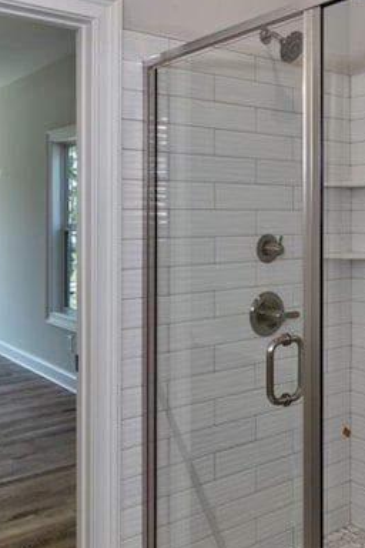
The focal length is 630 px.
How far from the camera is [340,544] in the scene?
2.22m

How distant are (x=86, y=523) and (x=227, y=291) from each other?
35.1 inches

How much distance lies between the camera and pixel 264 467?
2.23 metres

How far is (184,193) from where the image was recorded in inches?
88.7

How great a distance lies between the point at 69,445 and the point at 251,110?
2.80 metres

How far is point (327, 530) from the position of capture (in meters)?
1.96

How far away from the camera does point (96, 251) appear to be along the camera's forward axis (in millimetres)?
2122

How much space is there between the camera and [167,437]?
7.64 feet

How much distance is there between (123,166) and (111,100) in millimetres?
219

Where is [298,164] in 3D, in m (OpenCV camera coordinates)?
(0.35, -0.33, 1.85)

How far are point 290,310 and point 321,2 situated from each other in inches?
36.6

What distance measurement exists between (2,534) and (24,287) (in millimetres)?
3293

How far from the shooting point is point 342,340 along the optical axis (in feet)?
6.96

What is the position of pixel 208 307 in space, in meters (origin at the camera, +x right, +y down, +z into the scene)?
(0.10, 0.11, 2.30)

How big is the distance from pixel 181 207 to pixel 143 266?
0.81ft

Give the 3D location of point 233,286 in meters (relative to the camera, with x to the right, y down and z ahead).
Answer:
(0.19, 0.03, 2.26)

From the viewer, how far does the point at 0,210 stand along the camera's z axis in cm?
656

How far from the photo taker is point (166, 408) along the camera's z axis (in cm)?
232
